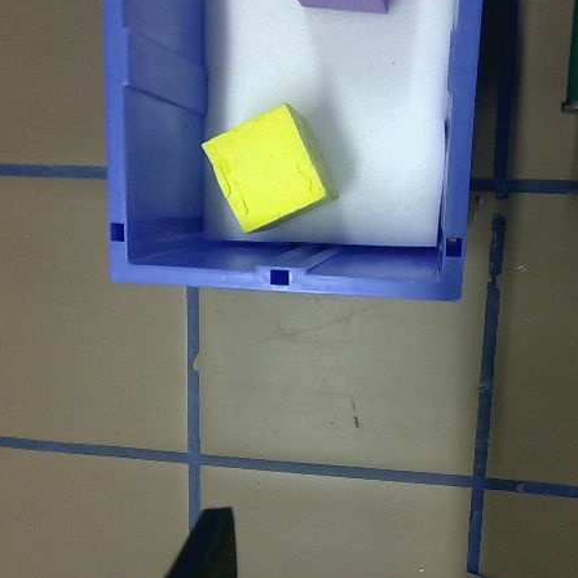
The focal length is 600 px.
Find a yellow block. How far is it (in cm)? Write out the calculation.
Position in the image: (268, 167)
Endpoints: (248, 119), (290, 218)
Size in pixels = sqrt((290 - 248)**2 + (218 - 119)**2) = 108 px
Actual size ~ 6.4 cm
Distance from the camera = focal length * actual size / size in pixels = 600 * 6.4 / 108 = 35.6 cm
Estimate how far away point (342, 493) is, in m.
0.494
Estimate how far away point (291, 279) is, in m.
0.327
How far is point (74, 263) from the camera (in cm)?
48.8
